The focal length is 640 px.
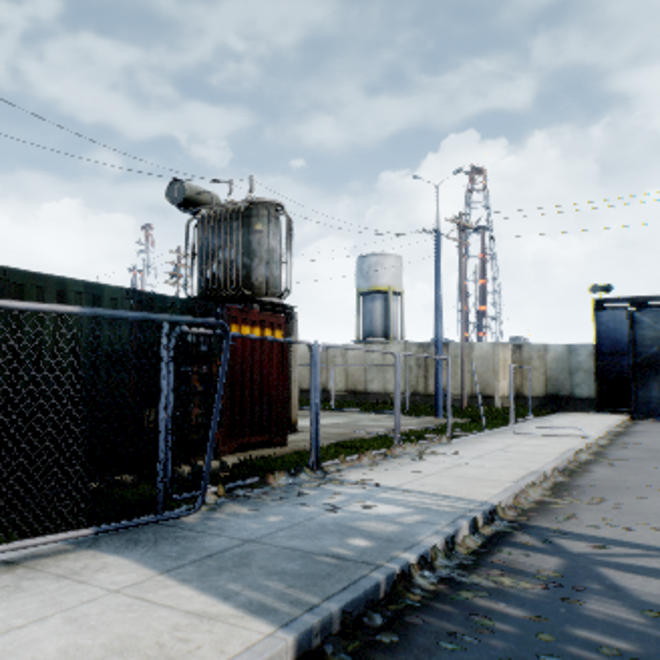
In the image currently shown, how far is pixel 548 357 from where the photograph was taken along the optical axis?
37.6 meters

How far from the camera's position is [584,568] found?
6.77 metres

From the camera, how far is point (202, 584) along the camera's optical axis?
16.2 feet

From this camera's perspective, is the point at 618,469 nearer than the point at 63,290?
No

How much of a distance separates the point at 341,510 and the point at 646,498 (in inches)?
227

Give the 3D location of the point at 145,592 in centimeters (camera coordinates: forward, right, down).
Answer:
(468, -139, 195)

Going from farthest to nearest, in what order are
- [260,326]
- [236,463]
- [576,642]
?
[260,326]
[236,463]
[576,642]

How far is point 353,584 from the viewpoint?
5173 mm

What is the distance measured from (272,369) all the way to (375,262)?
44.3 m

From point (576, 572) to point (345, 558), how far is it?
233cm

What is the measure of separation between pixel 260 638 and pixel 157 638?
24.8 inches

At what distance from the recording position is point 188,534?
6.45 metres

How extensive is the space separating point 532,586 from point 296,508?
293cm

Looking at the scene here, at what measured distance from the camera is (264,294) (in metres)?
17.6

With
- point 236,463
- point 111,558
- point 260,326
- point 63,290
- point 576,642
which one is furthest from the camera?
point 260,326

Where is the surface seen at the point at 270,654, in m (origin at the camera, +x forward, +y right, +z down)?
(3.84, -0.38, 1.92)

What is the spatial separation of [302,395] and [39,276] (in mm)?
32113

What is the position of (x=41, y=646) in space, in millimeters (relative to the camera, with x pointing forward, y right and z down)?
(3646, -1716, 1869)

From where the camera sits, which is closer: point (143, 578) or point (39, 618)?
point (39, 618)

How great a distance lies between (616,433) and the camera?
2475cm

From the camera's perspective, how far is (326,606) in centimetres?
464

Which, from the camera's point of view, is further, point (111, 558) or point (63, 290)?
point (63, 290)

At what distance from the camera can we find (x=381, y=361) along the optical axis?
126ft
